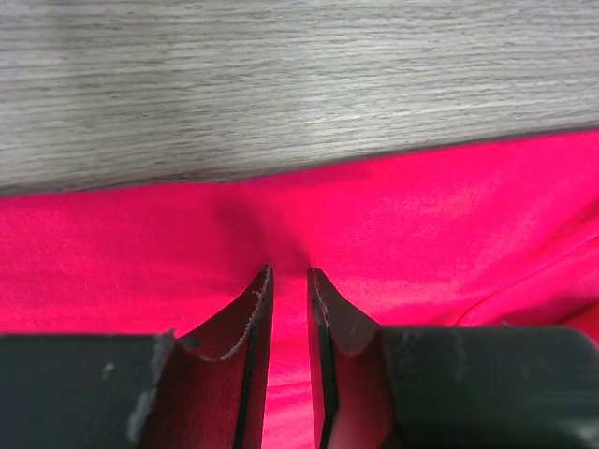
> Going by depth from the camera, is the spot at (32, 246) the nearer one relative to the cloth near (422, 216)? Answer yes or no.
Yes
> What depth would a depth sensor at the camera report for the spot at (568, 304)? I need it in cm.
21.8 cm
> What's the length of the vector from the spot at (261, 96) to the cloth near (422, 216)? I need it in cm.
8.3 cm
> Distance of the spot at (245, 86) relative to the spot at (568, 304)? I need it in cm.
22.5 cm
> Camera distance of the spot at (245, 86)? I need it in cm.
11.6 cm
